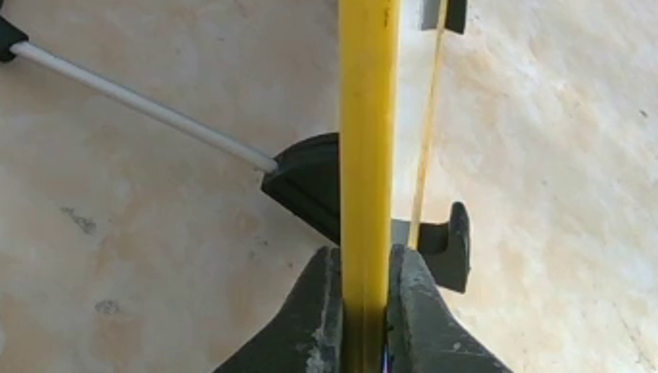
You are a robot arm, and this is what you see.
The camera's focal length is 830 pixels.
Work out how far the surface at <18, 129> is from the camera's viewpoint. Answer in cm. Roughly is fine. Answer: 23 cm.
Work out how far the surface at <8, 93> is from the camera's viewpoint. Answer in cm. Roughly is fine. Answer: 24 cm.
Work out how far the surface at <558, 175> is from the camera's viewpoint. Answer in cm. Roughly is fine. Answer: 40 cm.
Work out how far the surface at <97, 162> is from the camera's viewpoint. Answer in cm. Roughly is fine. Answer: 24 cm.
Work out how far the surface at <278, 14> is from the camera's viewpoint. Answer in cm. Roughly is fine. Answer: 34 cm.
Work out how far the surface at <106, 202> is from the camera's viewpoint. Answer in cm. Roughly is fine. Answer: 24 cm.
